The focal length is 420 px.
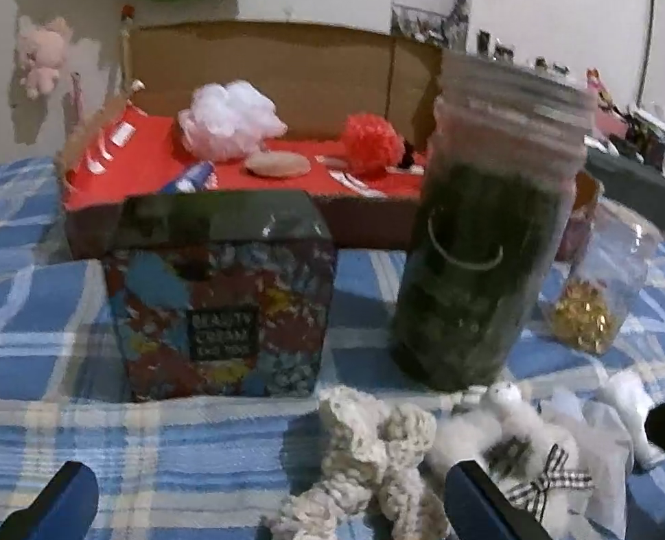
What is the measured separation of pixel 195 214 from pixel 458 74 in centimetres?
9.4

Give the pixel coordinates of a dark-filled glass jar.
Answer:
[482, 226]

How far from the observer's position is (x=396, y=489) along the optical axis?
0.351 feet

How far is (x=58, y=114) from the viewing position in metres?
1.091

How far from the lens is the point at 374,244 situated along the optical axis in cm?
24.6

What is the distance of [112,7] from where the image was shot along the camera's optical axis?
973 millimetres

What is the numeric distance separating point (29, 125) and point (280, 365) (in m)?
1.439

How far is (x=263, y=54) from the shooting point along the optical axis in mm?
402

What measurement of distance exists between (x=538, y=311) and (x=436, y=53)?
0.348 meters

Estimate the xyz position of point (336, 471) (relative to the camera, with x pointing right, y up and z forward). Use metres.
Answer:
(0.002, -0.055, 0.106)

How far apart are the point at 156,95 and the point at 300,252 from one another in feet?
1.208

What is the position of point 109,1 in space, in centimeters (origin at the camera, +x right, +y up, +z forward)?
(-61.5, 86.0, 96.0)

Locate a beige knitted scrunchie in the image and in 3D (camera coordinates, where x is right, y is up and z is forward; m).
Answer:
[355,521], at (0.009, -0.073, 0.109)

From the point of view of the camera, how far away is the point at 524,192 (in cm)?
12.3

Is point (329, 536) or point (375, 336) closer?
point (329, 536)

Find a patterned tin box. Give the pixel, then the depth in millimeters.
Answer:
(221, 294), 119 millimeters

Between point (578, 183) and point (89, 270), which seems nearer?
point (89, 270)

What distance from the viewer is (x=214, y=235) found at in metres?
0.113

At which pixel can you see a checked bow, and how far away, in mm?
(541, 487), 108 mm

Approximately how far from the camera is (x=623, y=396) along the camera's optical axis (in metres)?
0.153

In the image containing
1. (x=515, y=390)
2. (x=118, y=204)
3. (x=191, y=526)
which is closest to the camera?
(x=191, y=526)
